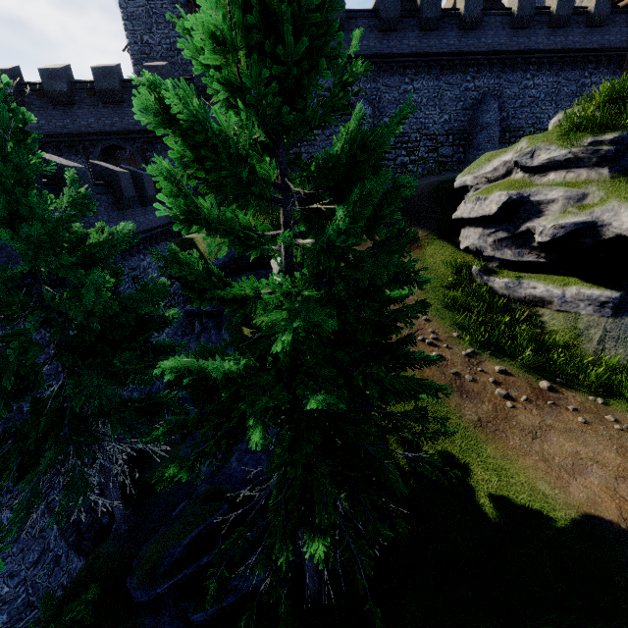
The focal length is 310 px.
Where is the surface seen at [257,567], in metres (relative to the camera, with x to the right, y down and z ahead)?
(-0.85, 3.81, 4.71)

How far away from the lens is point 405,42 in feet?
75.3

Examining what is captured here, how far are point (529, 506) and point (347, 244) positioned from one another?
700 centimetres

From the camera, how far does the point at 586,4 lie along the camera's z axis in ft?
77.2

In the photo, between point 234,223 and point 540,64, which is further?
point 540,64

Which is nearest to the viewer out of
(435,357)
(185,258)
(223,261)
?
(185,258)

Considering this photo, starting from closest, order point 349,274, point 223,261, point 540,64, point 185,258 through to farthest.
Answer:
point 349,274 < point 185,258 < point 223,261 < point 540,64

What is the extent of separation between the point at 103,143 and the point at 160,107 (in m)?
23.7

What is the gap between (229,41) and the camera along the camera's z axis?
10.9 ft

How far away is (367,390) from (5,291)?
294 inches

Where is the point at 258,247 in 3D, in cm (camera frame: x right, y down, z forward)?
(-76, -90, 429)

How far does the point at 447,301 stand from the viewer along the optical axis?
513 inches

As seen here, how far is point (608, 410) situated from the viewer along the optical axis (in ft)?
29.7

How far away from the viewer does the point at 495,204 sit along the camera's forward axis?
38.8ft

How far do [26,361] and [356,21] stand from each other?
92.3 ft

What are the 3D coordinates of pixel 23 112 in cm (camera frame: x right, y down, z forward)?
(-546, -378, 589)

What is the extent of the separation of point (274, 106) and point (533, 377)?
10.8m

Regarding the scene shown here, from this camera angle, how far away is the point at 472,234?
13508mm

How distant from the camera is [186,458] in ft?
15.8

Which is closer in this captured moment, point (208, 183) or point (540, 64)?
point (208, 183)

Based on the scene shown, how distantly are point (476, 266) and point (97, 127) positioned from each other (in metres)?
24.5

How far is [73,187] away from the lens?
24.0 feet

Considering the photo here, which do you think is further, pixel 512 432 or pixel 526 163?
pixel 526 163
